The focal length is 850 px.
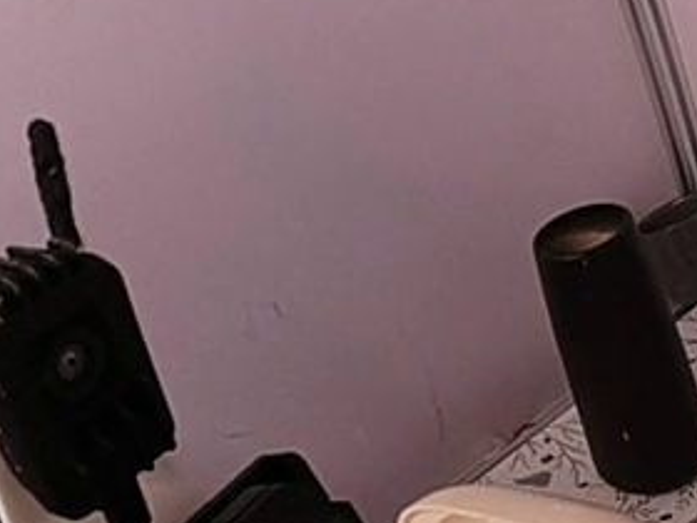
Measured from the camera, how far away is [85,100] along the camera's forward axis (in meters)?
0.59

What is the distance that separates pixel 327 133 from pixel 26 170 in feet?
0.78

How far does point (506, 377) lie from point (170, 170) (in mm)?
374

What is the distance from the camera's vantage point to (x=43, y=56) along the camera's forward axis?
575 millimetres

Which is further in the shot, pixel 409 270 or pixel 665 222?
pixel 665 222

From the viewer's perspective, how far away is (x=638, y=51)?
0.79 meters

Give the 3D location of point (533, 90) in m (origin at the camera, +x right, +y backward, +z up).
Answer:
(0.166, -0.749, 0.156)

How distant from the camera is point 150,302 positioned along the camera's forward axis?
64.1cm

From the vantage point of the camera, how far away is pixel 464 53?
0.71 meters

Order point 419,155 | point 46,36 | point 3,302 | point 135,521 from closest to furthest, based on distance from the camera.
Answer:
1. point 3,302
2. point 135,521
3. point 46,36
4. point 419,155

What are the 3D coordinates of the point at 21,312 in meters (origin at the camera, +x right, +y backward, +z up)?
(-0.064, -0.157, -0.009)

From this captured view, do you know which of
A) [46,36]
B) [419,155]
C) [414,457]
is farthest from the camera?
[414,457]

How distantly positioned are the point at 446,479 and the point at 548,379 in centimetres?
14.3

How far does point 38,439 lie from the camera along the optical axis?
0.531 ft

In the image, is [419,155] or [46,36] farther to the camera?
[419,155]

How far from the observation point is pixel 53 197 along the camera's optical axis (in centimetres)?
20.7

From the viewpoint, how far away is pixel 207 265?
657 mm

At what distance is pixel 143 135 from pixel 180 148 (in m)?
0.03

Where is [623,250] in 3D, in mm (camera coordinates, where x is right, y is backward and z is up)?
(176, -525, 8)

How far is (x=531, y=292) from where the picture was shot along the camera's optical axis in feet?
2.59

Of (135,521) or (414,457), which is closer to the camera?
(135,521)

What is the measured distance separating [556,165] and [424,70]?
0.545ft

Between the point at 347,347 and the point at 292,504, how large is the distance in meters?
0.53
